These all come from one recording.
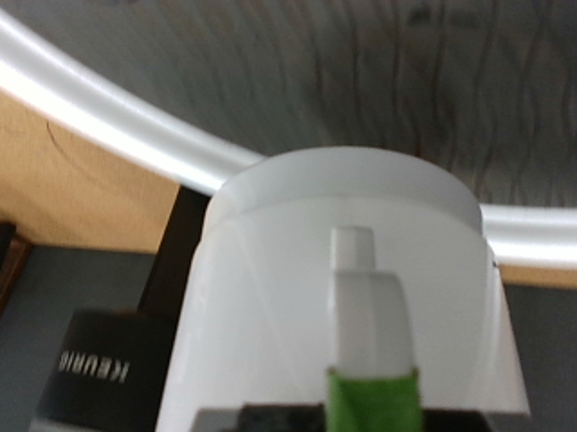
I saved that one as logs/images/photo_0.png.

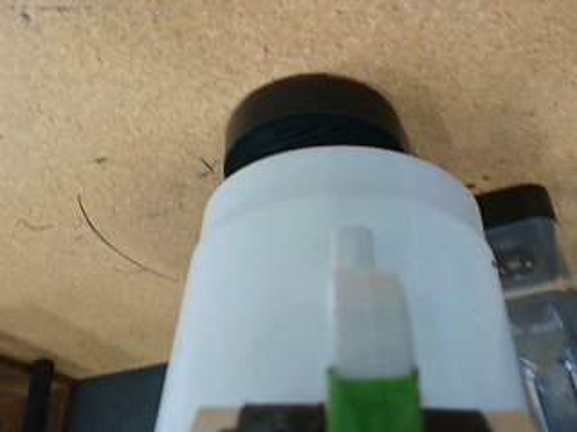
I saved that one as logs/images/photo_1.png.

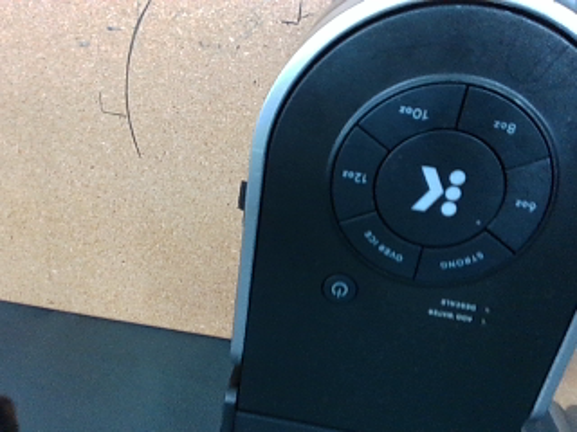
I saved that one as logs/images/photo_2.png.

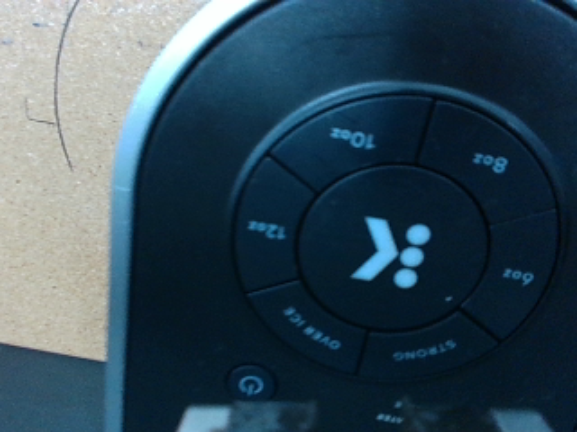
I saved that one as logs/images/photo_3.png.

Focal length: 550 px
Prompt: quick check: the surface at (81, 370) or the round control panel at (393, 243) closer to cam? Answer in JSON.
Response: {"answer": "round control panel at (393, 243)"}

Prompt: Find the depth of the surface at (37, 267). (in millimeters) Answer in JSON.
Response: {"answer_mm": 497}

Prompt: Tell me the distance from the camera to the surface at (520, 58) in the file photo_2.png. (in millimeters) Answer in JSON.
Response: {"answer_mm": 152}

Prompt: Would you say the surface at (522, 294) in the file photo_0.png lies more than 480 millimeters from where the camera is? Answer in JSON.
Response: {"answer": true}

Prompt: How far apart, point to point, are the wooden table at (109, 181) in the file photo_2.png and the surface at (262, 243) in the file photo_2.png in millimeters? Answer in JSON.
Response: {"answer_mm": 387}

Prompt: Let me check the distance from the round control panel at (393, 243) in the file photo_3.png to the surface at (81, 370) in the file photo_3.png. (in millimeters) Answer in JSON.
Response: {"answer_mm": 490}

